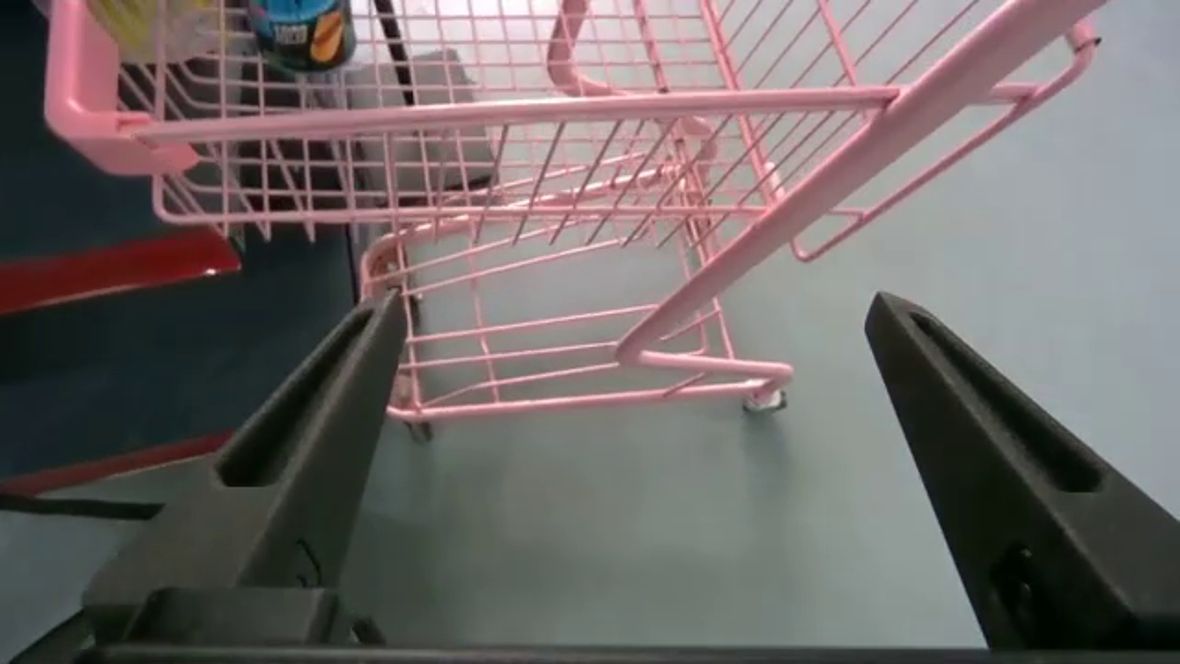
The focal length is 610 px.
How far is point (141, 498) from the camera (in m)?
0.86
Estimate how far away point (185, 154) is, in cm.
28.2
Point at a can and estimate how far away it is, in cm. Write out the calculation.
Pixel: (305, 34)
Endpoints: (255, 35), (354, 35)
Size in pixels = 354 - 255 = 99 px
Physical size: about 6.1 cm
Depth = focal length * physical size / size in pixels = 610 * 6.1 / 99 = 37.6 cm
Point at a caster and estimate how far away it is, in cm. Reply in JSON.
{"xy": [771, 404], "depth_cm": 94.6}
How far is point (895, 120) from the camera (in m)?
0.28
